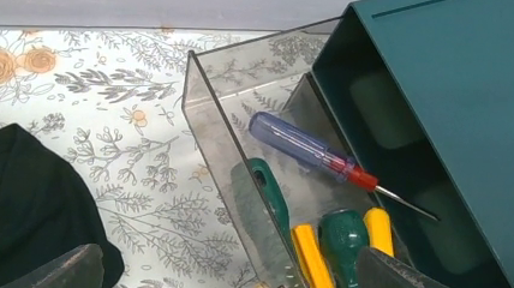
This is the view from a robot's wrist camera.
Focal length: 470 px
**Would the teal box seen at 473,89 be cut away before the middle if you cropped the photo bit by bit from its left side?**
no

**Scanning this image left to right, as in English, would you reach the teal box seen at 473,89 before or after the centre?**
after

